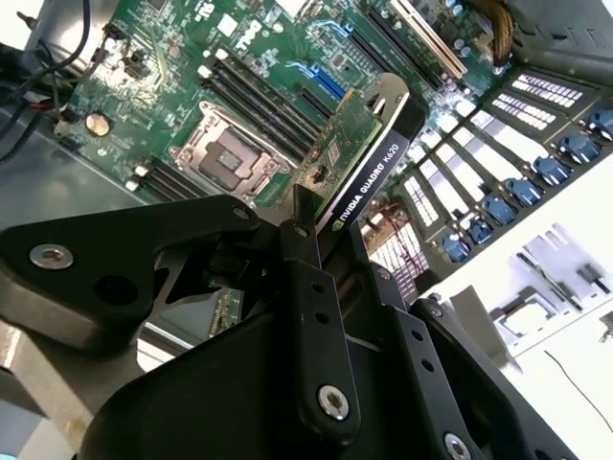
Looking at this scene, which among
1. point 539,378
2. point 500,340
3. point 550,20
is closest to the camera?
point 550,20

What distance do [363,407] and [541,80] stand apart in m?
0.315

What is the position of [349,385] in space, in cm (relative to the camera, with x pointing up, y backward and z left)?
(-2.9, -6.9, -0.8)

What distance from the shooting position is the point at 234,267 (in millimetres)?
108

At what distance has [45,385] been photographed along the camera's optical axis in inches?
2.46

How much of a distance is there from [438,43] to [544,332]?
428mm

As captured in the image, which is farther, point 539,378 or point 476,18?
point 539,378

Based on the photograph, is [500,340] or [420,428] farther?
[500,340]

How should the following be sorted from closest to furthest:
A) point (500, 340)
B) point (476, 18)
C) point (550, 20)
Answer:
point (550, 20) → point (476, 18) → point (500, 340)

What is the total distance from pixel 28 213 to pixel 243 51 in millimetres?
212

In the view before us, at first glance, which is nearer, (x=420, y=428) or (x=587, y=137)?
(x=420, y=428)

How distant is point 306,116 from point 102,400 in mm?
316

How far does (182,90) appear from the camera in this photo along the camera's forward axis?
336mm

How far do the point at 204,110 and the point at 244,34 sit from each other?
75 millimetres

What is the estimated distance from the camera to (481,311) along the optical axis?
0.412 meters

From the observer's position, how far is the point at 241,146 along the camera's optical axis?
360 millimetres

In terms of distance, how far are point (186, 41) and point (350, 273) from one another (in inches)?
11.22

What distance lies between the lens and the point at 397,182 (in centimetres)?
38.1

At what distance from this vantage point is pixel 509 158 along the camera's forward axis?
272mm

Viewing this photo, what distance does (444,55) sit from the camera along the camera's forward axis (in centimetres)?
31.1

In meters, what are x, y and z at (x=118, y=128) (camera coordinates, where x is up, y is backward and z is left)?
(0.094, -0.354, 0.176)

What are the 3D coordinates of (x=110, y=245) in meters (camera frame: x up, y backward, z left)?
(-0.003, -0.076, 0.039)

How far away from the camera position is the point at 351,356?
0.271 feet
